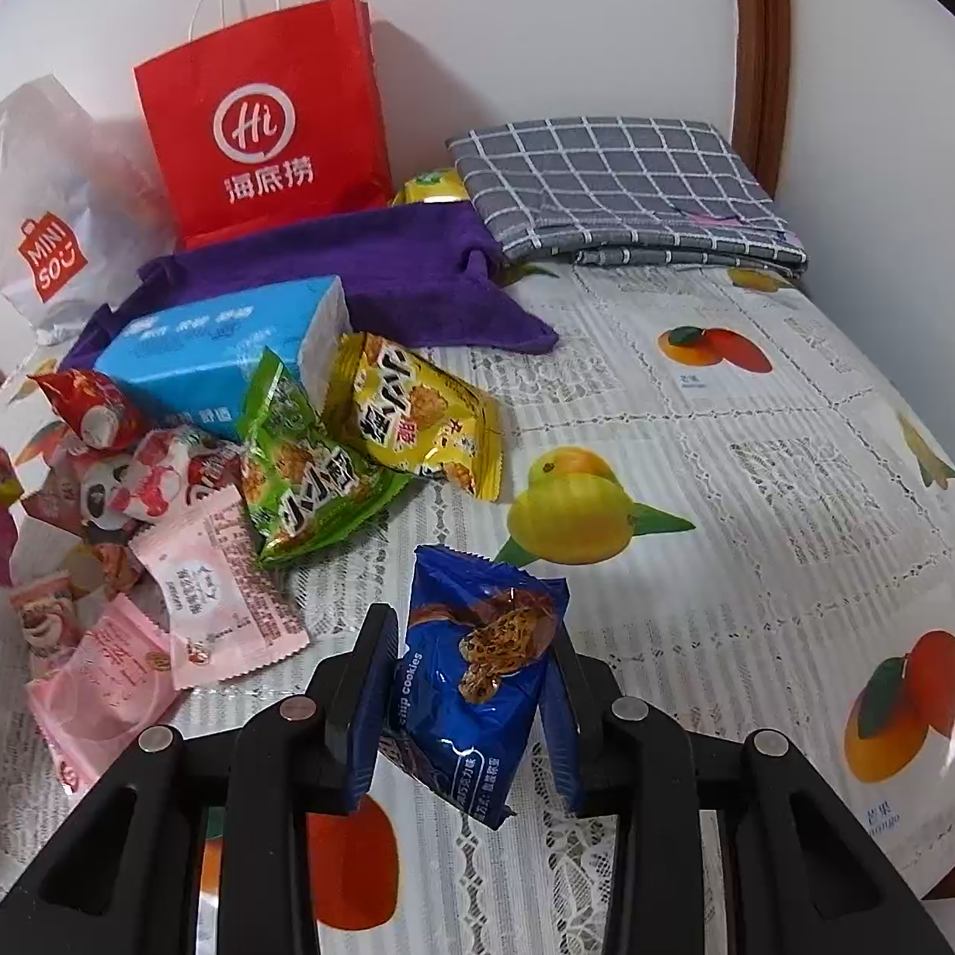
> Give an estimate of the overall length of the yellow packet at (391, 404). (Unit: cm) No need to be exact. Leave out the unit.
8
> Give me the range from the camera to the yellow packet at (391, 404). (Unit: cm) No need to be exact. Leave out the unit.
19
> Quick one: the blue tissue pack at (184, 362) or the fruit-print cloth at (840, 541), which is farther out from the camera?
blue tissue pack
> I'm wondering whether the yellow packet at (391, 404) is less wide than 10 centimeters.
yes
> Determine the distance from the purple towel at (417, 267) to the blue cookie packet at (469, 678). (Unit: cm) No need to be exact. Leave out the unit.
35
